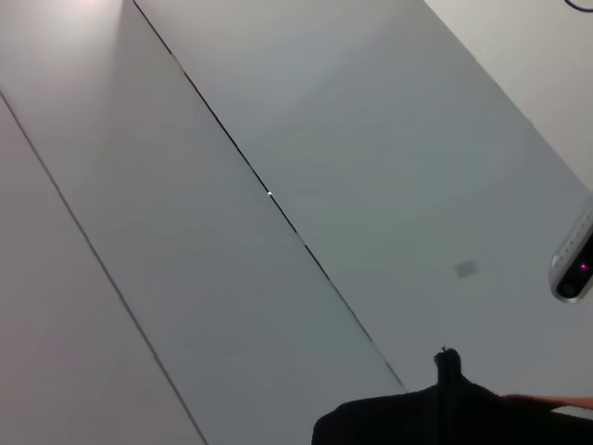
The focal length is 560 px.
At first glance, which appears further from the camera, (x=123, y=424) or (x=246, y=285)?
(x=246, y=285)

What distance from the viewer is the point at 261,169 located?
99.9 cm

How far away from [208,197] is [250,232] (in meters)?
0.088

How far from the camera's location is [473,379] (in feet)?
2.830

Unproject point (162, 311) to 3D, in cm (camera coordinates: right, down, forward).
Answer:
(-16.0, 10.9, 71.0)

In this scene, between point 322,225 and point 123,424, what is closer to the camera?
point 123,424

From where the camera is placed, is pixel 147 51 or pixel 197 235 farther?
pixel 147 51

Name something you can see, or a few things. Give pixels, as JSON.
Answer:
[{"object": "bag", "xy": [435, 416]}]

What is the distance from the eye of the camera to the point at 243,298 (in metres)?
0.820

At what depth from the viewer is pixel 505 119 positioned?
0.846 meters

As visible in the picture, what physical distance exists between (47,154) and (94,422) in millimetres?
347

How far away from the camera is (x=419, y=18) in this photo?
89.4 centimetres

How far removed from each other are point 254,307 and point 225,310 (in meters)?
0.055

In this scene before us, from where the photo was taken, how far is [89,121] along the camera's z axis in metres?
0.814

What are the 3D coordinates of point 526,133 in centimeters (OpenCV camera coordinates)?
(34.6, -13.4, 83.5)

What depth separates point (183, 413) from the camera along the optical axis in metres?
0.641

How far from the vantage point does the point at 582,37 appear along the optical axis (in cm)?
160.9

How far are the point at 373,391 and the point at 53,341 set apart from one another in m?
0.487
